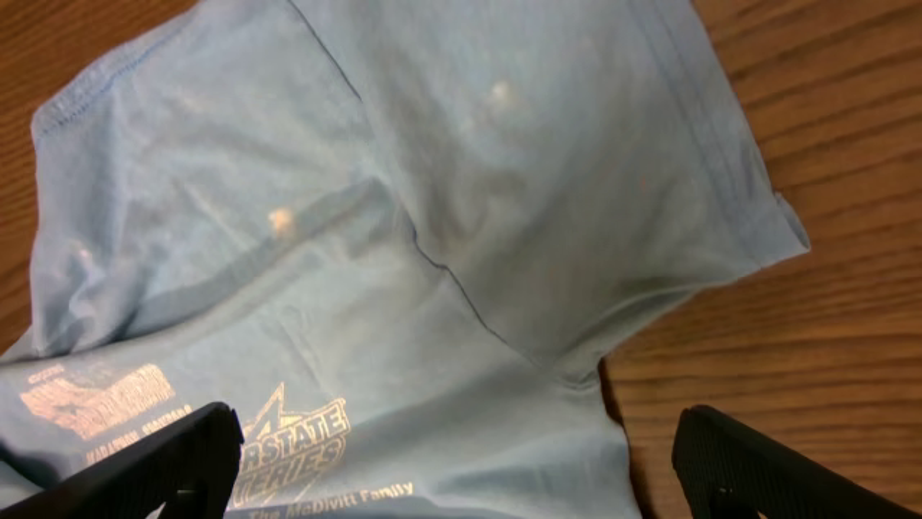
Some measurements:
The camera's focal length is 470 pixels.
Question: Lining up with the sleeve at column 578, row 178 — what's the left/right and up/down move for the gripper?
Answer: Shift 0.043 m to the right and 0.027 m up.

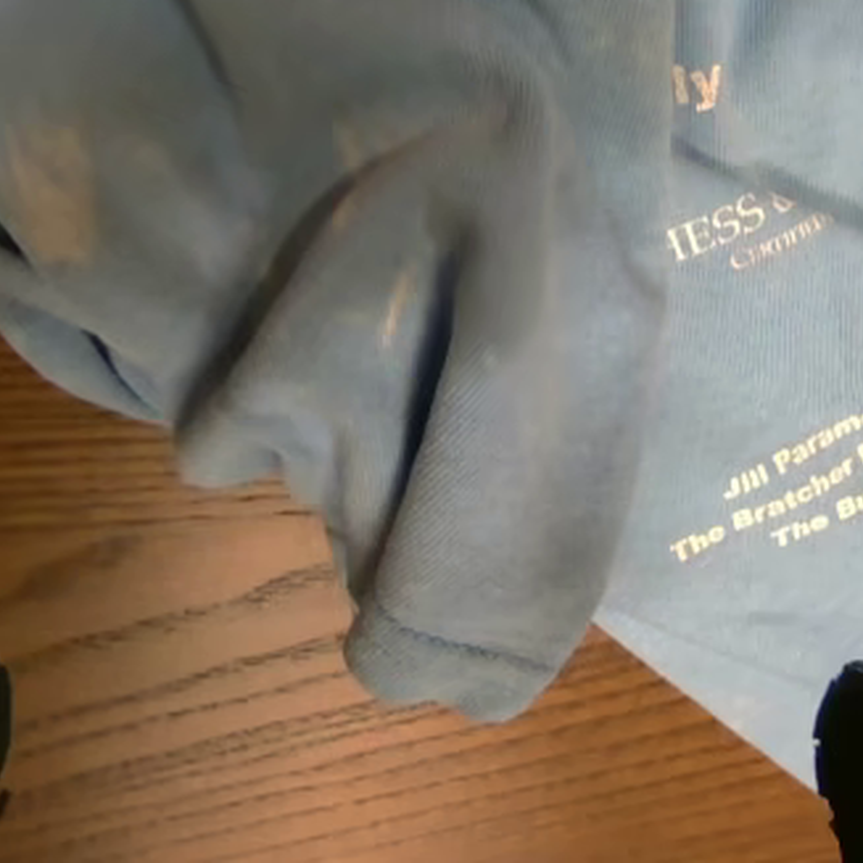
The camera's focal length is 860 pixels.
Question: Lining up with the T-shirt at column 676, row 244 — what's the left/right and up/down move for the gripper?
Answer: Shift 0.046 m to the right and 0.029 m up.

